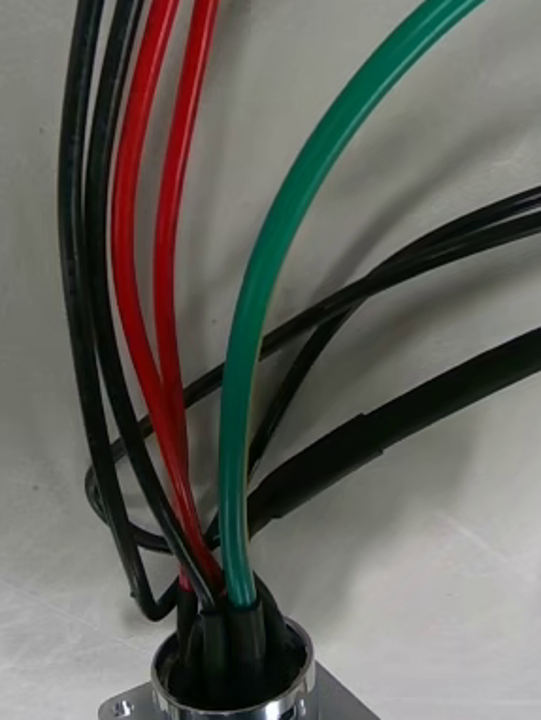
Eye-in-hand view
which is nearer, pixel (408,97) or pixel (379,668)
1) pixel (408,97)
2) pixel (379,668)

1

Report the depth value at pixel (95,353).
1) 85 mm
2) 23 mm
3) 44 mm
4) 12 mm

1

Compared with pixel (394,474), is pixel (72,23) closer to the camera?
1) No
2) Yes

2

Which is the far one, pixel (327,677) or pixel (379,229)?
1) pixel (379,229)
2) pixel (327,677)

2

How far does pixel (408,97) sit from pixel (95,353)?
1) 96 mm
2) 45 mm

2

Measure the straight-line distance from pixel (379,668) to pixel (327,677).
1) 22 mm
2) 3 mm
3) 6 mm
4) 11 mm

1

